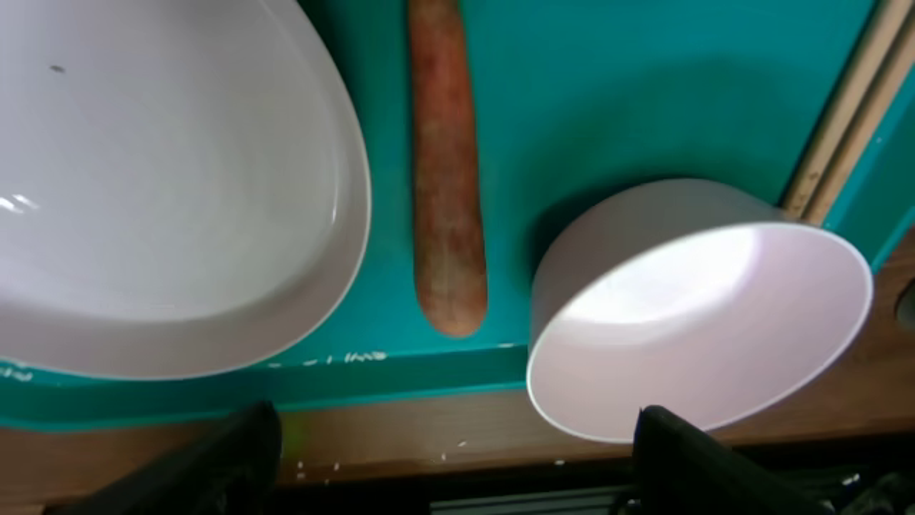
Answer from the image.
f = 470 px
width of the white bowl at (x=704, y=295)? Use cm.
10.8 centimetres
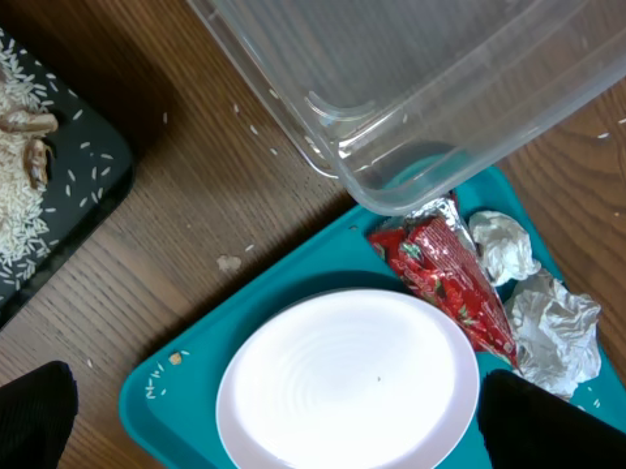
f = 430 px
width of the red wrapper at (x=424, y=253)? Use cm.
3.5 centimetres
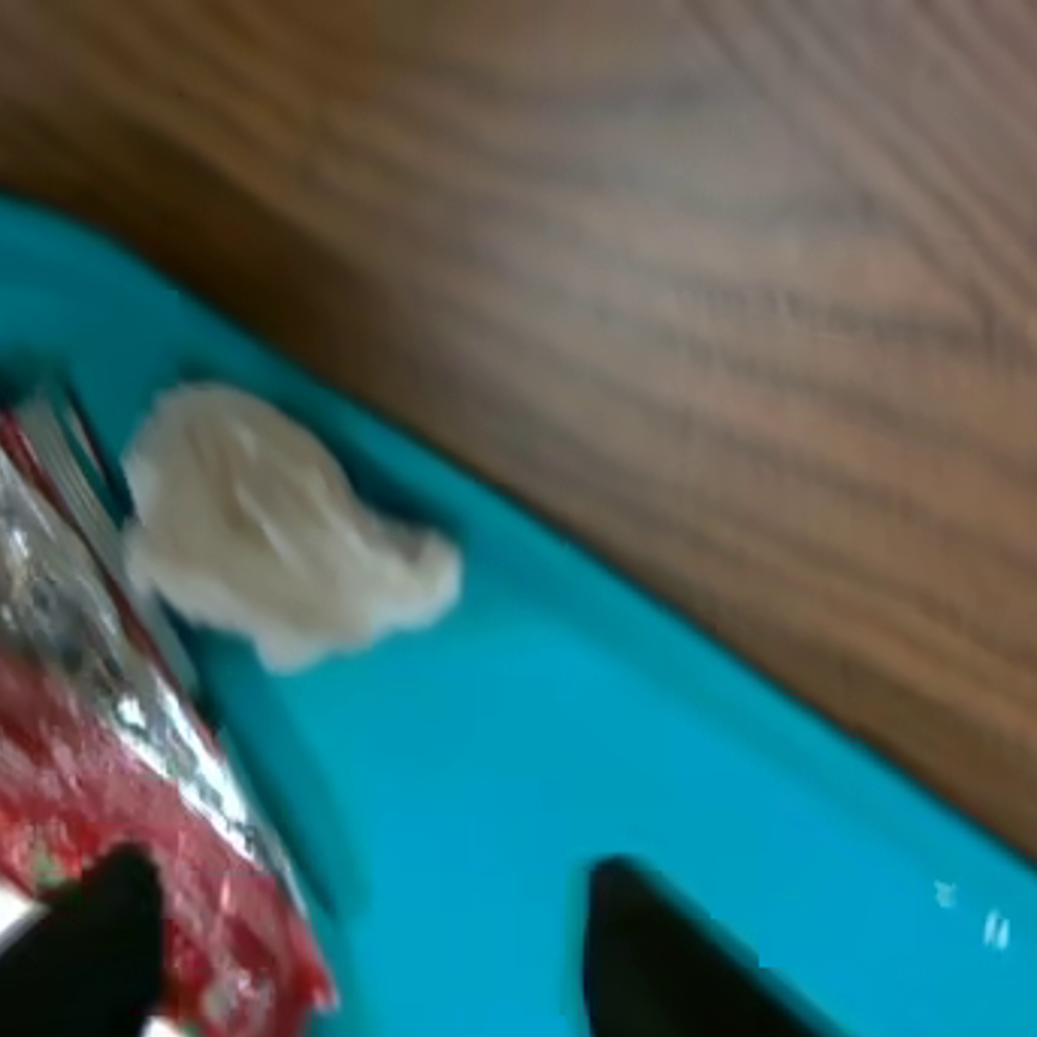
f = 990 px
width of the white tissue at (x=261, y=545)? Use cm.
3.1 centimetres
